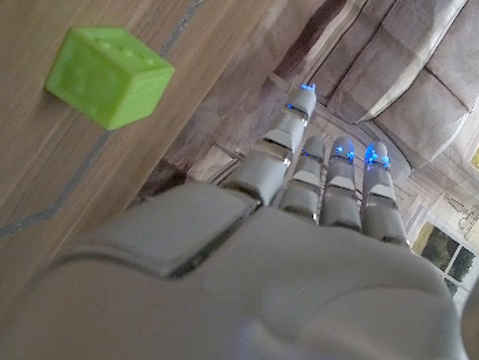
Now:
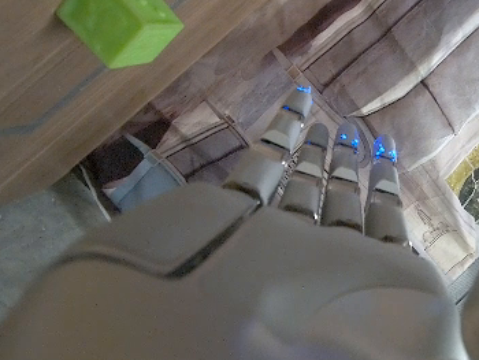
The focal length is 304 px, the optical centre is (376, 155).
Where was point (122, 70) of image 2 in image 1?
[126, 131]
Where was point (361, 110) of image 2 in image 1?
[370, 112]
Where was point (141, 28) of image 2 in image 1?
[131, 79]
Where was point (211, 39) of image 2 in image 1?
[207, 80]
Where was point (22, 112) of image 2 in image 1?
[38, 198]
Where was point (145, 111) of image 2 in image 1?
[160, 169]
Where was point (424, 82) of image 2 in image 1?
[427, 68]
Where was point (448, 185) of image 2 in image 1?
[474, 166]
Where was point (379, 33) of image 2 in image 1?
[371, 31]
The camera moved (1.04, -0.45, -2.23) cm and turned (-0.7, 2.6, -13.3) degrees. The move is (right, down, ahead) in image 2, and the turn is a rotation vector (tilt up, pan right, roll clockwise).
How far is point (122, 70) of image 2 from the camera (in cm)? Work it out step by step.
Match in image 1: (126, 131)
Lens distortion: small, but non-square pixels can throw off triangulation
Estimated depth ~ 41.9 cm
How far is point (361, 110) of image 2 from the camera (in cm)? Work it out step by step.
Match in image 1: (370, 112)
Lens distortion: small
With the camera's turn undone = (370, 112) rotated by (0.7, -2.6, 13.3) degrees = (367, 106)
Disparity in x = 367 - 361 = 6 px, too small to triangulate
Estimated depth ~ 65.3 cm
